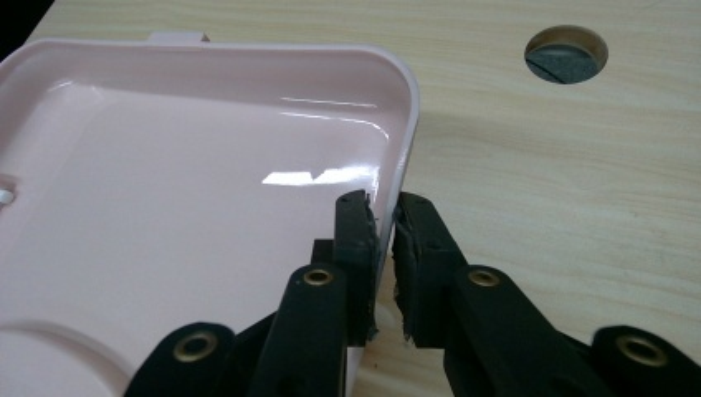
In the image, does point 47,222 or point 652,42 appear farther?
point 652,42

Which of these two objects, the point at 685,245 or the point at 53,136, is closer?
the point at 685,245

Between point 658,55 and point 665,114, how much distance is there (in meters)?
0.04

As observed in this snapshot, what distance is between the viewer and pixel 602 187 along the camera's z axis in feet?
0.67

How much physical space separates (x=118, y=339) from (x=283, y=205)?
9.7 cm

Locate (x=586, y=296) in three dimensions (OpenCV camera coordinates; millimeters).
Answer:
(123, 52, 186)

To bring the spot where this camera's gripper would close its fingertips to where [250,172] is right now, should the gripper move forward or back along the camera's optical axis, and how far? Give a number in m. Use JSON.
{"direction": "forward", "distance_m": 0.068}

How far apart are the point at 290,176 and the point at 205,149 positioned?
0.172 ft

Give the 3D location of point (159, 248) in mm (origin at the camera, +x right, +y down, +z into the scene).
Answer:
(-95, 26, 179)

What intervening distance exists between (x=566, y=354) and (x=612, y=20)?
10.95 inches

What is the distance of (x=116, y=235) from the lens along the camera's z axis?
185 mm

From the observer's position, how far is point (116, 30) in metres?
0.37

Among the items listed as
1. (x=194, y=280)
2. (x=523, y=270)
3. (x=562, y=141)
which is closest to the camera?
(x=194, y=280)

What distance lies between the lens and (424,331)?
78 mm

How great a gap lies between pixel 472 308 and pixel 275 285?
11.6 cm

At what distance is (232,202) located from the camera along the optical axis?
179mm

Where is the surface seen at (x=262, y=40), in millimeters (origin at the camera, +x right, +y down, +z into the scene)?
(-77, -138, 314)

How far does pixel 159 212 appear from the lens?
0.610 feet

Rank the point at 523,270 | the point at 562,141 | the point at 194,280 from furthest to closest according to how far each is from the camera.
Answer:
the point at 562,141 > the point at 523,270 > the point at 194,280

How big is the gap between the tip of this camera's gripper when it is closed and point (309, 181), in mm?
67

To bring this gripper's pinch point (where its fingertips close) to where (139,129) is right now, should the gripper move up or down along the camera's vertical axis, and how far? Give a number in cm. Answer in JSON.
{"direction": "up", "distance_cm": 4.5}

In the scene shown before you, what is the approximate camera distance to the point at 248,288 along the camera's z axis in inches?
6.42

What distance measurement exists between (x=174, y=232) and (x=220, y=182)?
0.111 ft

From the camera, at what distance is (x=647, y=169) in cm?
20.1

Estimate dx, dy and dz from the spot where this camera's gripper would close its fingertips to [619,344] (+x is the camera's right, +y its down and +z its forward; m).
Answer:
(0.032, 0.016, -0.058)

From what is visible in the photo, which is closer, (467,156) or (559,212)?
(559,212)

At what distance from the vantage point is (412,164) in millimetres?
237
